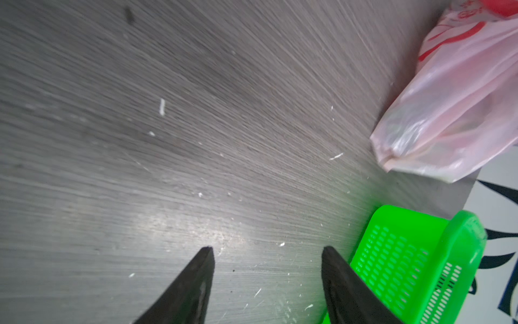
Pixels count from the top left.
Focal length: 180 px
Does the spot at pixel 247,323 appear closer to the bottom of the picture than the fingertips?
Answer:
Yes.
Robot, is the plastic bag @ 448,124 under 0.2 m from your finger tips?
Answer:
No
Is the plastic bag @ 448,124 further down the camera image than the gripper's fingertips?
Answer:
No.
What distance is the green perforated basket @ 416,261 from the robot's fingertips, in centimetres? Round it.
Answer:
Around 23 cm, I'd say.
